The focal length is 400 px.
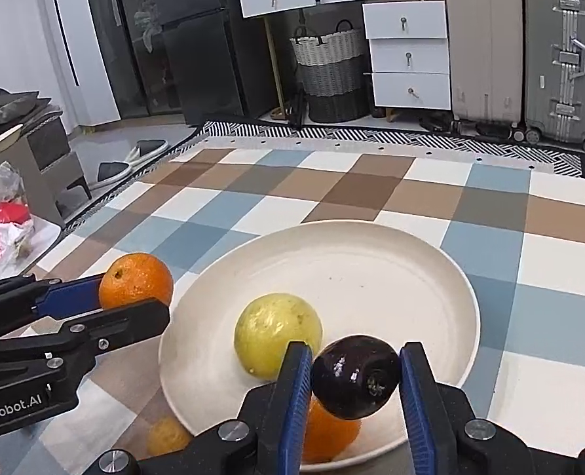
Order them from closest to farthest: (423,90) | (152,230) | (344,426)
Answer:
1. (344,426)
2. (152,230)
3. (423,90)

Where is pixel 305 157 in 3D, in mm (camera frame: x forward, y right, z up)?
(535, 16, 107)

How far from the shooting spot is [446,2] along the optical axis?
1397 millimetres

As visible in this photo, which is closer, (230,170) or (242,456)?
(242,456)

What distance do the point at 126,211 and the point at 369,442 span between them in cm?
45.7

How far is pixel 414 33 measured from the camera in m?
1.573

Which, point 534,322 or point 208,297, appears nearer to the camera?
point 534,322

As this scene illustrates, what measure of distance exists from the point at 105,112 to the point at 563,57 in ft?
11.093

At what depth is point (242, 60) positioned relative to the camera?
6.868 feet

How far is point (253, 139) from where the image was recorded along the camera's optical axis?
2.100 m

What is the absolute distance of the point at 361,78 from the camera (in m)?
1.978

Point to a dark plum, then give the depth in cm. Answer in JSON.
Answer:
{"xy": [354, 377], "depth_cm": 11.1}

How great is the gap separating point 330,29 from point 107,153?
1.732m

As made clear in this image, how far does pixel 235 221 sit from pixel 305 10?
1.953 meters

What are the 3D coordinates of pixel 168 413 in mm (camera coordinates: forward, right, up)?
(249, -89, -118)

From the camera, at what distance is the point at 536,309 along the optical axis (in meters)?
0.247

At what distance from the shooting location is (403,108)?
1935 millimetres

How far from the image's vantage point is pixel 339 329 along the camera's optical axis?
0.274 m
